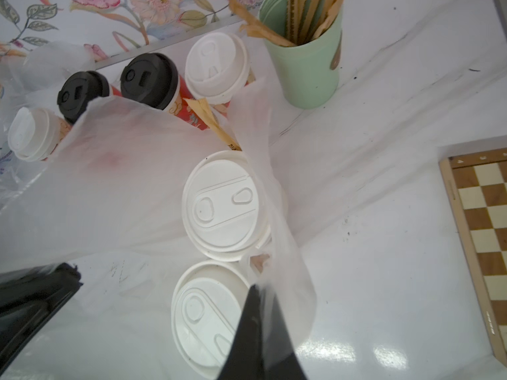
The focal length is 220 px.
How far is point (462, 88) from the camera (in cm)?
34.5
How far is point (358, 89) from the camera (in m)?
0.39
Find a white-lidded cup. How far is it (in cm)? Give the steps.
Pixel: (39, 129)
Endpoints: (16, 155), (51, 111)
Size in the image = √((51 − 16)² + (155 − 111)²) = 56 px
Real size ≈ 9.1 cm
Distance = focal length × real size / size in the image = 220 × 9.1 / 56 = 35.8 cm
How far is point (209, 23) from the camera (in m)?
0.55
